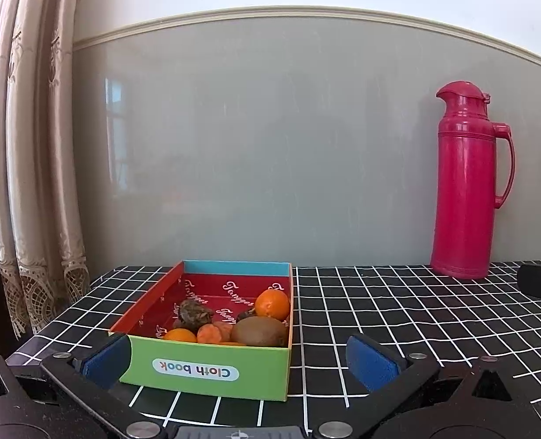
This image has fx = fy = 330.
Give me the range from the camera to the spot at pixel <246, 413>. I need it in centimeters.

24.8

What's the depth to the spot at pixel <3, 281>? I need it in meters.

0.523

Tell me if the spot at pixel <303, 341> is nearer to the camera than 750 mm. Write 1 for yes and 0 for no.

1

